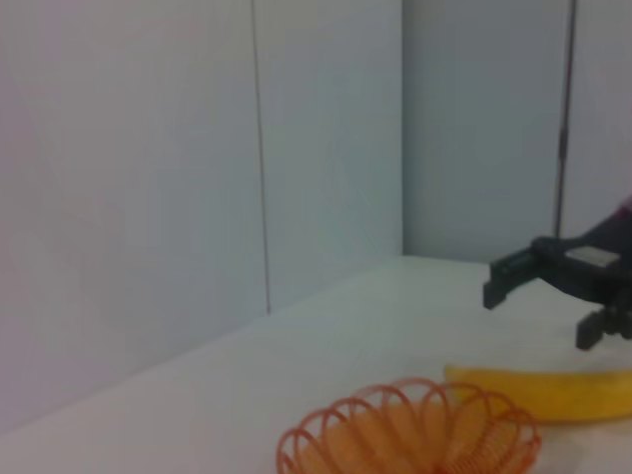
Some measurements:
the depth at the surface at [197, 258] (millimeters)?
Roughly 637 mm
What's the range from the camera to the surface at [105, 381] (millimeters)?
Roughly 560 mm
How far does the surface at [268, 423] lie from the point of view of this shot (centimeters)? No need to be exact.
Roughly 49 cm
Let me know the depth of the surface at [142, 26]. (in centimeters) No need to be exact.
Roughly 55 cm
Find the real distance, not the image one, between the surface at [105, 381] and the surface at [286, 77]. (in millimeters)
Roughly 399 mm
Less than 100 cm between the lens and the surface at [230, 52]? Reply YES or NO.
YES
